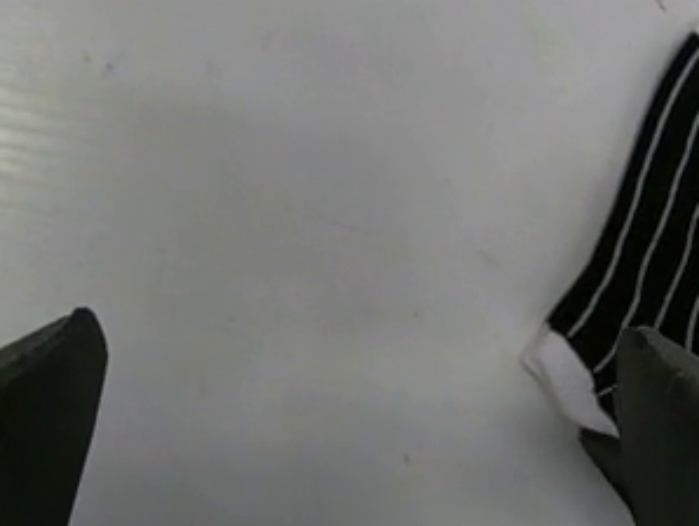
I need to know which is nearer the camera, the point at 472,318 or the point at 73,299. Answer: The point at 73,299 sits closer.
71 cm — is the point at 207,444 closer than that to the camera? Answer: yes
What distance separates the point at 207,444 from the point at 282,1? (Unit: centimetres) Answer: It comes to 14.8 cm.
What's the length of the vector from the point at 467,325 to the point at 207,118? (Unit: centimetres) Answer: roughly 11.7 cm
